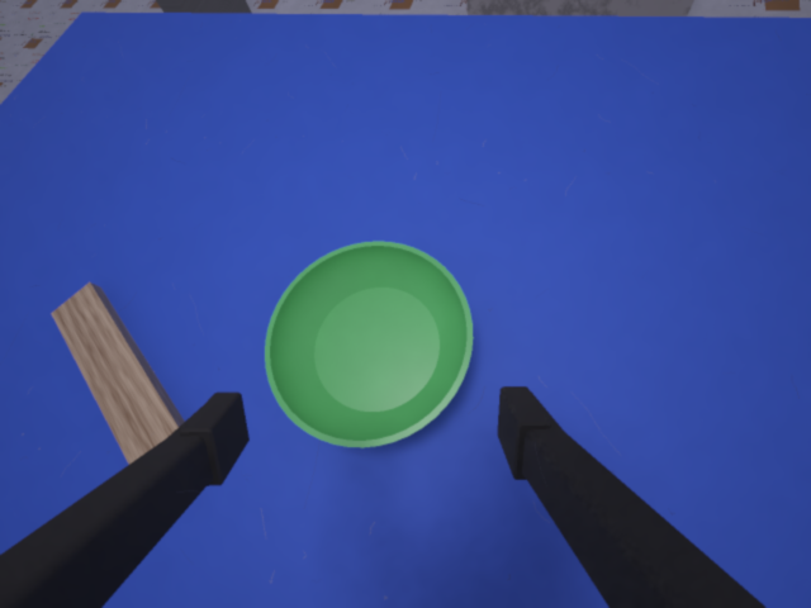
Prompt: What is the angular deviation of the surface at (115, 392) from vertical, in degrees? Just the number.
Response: 90

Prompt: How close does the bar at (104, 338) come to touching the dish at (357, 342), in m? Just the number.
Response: 0.065

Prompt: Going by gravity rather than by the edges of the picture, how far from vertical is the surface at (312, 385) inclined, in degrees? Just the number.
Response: 46

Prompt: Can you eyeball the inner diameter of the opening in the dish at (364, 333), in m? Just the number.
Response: 0.113

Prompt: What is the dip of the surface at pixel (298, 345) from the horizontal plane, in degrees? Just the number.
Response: 48

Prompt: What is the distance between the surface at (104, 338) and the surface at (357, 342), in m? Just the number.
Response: 0.184

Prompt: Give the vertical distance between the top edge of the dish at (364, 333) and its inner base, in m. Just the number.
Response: 0.025

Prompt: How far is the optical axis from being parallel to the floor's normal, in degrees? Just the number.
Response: 24

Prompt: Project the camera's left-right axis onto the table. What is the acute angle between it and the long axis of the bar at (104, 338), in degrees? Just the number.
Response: 46

